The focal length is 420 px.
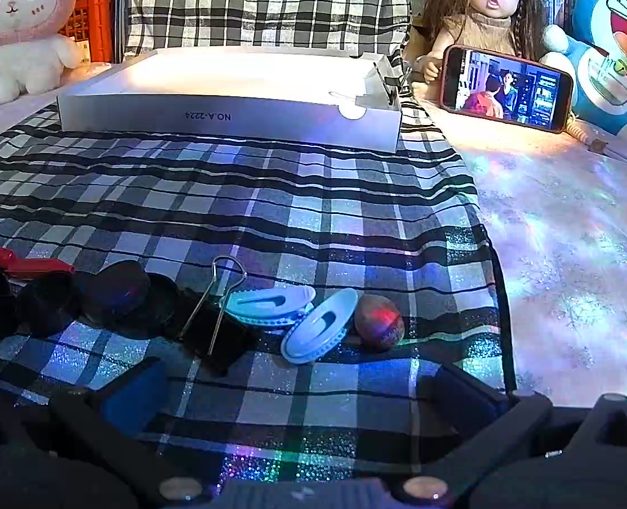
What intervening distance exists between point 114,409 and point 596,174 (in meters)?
0.429

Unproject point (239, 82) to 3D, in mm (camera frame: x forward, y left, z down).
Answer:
(448, 83, -197)

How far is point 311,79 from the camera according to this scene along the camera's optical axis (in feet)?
1.530

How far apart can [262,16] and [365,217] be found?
0.399 meters

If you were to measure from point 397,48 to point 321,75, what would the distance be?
108 mm

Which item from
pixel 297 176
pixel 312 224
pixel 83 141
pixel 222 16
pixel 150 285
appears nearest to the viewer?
pixel 150 285

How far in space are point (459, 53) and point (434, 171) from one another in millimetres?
210

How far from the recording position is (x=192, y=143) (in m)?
0.308

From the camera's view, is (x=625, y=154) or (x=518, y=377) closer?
(x=518, y=377)

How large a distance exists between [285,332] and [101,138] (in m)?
0.263

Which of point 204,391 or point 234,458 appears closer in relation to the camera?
point 234,458

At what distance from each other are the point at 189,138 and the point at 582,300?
0.299 meters

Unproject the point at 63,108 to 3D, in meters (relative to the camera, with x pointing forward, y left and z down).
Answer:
(0.317, 0.226, -0.135)

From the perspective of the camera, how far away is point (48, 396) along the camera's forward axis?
12.9 centimetres

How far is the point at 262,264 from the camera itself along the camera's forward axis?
0.204 metres

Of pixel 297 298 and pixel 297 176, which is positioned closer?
pixel 297 298

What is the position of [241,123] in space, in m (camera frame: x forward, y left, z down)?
(0.314, 0.056, -0.102)

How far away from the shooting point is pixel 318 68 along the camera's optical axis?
482 mm

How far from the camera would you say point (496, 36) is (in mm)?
451

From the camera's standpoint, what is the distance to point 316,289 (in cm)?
19.5

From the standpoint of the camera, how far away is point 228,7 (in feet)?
1.578

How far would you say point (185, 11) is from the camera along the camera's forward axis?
0.491 meters

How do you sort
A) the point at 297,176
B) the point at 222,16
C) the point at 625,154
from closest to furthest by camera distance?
1. the point at 297,176
2. the point at 625,154
3. the point at 222,16
